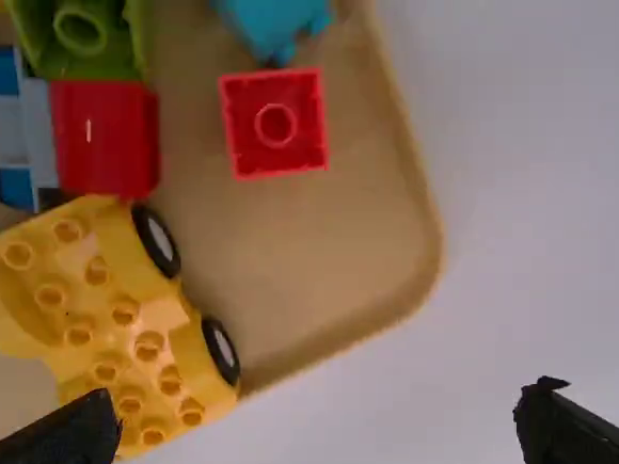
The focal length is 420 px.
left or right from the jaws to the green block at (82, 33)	Left.
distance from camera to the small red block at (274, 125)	0.134 m.
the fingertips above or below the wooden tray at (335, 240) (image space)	Below.
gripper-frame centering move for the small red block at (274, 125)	Left: 0.014 m, then up: 0.053 m.
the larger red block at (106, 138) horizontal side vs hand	Left.
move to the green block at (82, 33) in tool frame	Left: 0.068 m, then up: 0.079 m, then forward: 0.066 m.
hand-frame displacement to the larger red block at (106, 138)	Left: 0.063 m, then up: 0.051 m, then forward: 0.056 m.
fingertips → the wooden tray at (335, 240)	0.088 m.
